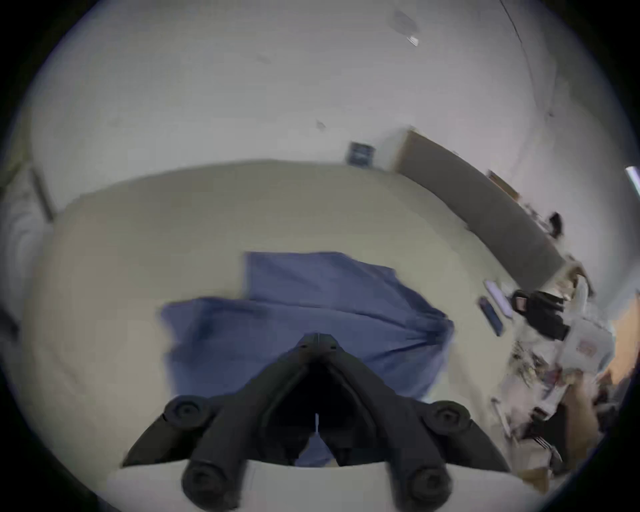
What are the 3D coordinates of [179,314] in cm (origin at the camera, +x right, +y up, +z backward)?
(-24.3, -9.8, -25.7)

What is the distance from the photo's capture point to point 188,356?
218mm

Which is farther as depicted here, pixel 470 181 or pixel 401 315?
pixel 470 181

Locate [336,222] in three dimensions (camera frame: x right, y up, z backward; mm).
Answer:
(47, 100, -544)

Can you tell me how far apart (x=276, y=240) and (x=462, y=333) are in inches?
20.83

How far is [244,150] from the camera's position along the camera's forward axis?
736mm

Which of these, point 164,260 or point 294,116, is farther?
point 294,116

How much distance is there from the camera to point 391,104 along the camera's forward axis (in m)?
0.824

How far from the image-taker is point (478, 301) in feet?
1.522

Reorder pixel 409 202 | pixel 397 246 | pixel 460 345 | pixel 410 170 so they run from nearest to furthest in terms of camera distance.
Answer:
pixel 460 345 → pixel 397 246 → pixel 409 202 → pixel 410 170

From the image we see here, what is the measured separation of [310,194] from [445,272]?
0.518 m

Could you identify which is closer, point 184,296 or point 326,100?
point 184,296

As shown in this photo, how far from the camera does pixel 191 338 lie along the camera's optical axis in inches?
9.36

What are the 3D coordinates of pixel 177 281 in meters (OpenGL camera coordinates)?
(-0.276, -0.047, -0.297)

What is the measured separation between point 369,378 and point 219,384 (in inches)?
10.04

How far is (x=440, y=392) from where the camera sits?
0.867 feet

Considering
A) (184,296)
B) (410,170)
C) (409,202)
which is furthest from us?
(410,170)

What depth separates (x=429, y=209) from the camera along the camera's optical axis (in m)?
0.794

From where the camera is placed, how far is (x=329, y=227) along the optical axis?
1.696 ft

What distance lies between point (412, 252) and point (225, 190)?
62.3cm

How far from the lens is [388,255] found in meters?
0.497

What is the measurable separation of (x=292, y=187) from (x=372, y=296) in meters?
0.467

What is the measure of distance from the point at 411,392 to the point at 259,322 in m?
0.291
